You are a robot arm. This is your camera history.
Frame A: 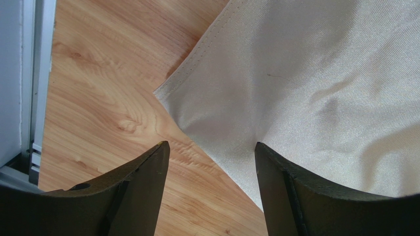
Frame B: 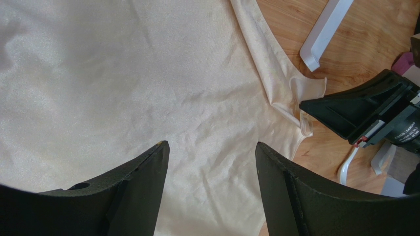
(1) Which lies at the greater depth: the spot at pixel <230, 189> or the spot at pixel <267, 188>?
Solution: spot at pixel <230, 189>
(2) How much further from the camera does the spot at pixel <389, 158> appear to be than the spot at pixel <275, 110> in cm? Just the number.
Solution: 25.3
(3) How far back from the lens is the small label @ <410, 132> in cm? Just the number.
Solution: 27.1
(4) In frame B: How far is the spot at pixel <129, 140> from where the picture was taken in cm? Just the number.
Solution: 23.8
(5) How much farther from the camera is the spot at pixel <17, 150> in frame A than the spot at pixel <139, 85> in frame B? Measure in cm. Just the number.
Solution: 5.3
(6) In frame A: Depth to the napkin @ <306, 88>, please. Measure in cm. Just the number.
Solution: 13.5
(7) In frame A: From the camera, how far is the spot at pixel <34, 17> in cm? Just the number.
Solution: 18.8
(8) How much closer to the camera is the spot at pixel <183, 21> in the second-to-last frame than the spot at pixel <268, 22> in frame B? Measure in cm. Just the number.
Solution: 16.6
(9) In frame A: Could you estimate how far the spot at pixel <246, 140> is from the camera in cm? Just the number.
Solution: 16.5
